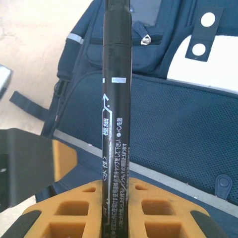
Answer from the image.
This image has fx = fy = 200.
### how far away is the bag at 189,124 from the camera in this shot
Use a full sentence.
The distance between the lens and the bag at 189,124 is 19.9 cm.

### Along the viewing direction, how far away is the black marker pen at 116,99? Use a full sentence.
From the lens, the black marker pen at 116,99 is about 6.1 cm away.

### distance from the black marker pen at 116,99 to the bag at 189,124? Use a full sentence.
The straight-line distance between the black marker pen at 116,99 and the bag at 189,124 is 15.6 cm.

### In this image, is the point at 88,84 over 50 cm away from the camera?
no

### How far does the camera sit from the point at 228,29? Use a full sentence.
The camera sees the point at 228,29 at a depth of 21.1 cm.

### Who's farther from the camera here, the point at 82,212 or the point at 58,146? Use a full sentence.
Comparing the point at 58,146 and the point at 82,212, the more distant object is the point at 58,146.

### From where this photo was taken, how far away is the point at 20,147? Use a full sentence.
Relative to the camera, the point at 20,147 sits at a depth of 14.6 cm.

